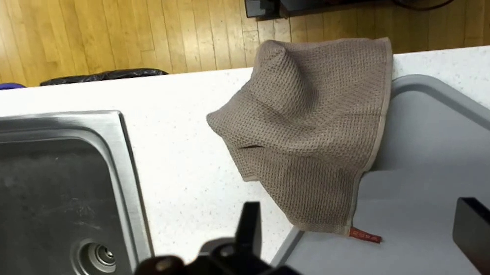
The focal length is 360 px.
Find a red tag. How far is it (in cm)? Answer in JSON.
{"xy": [356, 233], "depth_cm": 51.6}
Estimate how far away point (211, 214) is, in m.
0.548
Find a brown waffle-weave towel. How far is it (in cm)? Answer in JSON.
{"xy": [299, 123], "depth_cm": 44.9}
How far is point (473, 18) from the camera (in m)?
1.165
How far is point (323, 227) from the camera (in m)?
0.507
